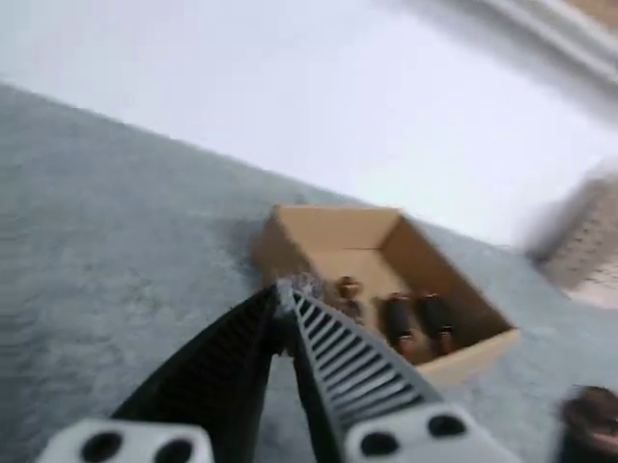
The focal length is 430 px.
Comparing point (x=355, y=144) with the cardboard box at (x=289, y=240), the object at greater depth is point (x=355, y=144).
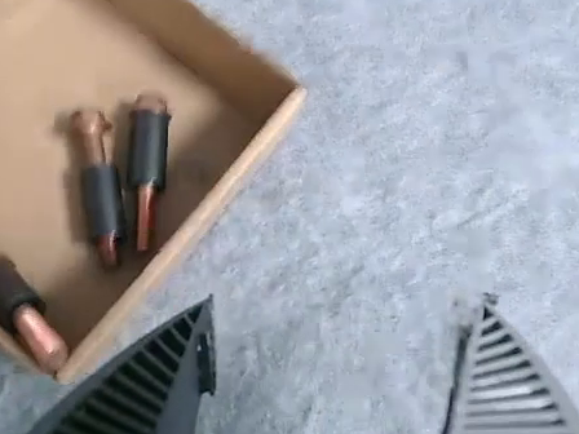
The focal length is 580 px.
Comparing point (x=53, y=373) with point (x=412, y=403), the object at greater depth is point (x=412, y=403).
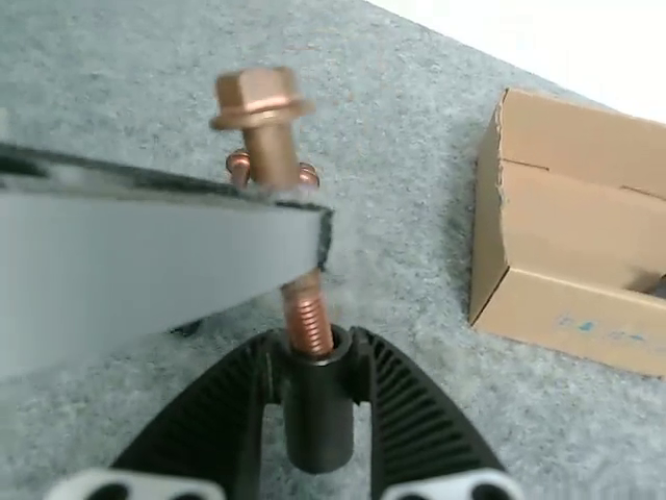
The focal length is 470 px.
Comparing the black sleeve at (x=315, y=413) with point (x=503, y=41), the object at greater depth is point (x=503, y=41).
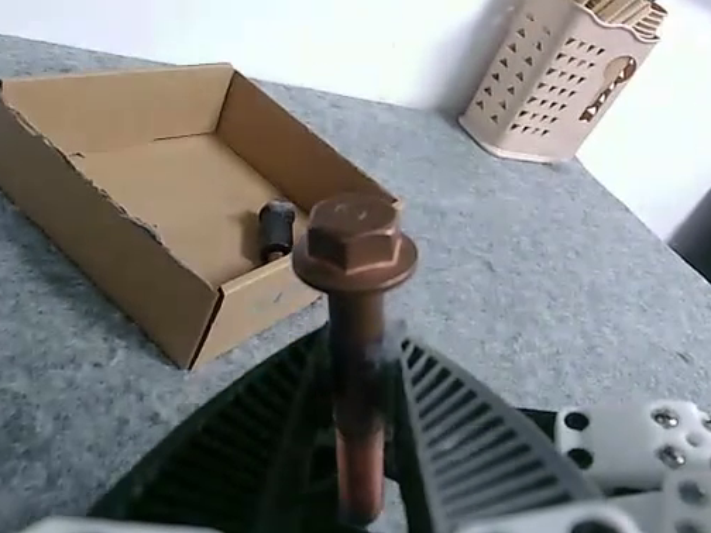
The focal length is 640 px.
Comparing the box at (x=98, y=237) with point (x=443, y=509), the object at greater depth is the box at (x=98, y=237).
